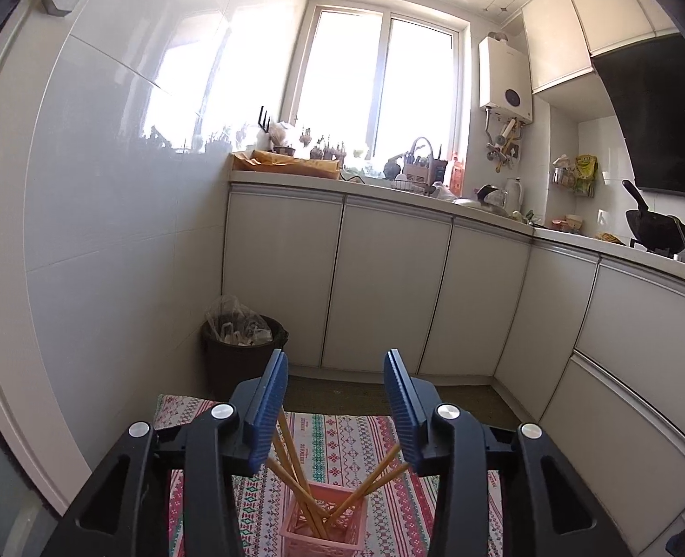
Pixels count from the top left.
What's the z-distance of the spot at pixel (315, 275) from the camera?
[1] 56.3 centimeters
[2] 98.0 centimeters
[2] 98.0 centimeters
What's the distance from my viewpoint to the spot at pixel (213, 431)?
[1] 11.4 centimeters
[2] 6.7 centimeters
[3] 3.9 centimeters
[2] 6.7 centimeters
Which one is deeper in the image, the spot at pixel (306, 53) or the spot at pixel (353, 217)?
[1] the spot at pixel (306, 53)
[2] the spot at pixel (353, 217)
[1] the spot at pixel (306, 53)
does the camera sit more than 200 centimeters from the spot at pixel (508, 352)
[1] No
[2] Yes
[1] No
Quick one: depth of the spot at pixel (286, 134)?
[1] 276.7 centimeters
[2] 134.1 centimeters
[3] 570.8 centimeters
[2] 134.1 centimeters
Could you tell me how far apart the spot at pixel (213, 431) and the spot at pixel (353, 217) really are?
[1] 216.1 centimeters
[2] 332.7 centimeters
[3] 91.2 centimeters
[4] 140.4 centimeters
[3] 91.2 centimeters
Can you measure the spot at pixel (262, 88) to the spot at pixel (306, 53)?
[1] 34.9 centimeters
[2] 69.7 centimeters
[2] 69.7 centimeters
